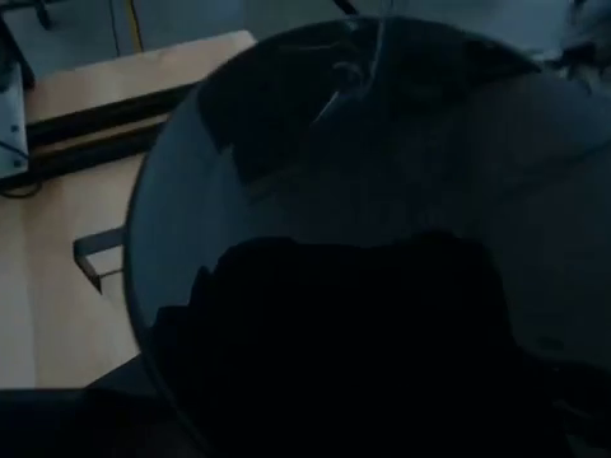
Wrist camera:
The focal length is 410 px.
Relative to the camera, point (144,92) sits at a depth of 517 mm.
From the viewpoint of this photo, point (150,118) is 481 mm away.
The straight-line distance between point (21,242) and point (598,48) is 2501 mm.
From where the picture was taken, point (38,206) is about 417 mm away.
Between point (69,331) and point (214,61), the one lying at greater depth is point (214,61).
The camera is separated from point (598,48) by 2032 mm.
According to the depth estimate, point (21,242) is 393 mm from the camera.
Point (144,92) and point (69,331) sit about 315 mm from each other.
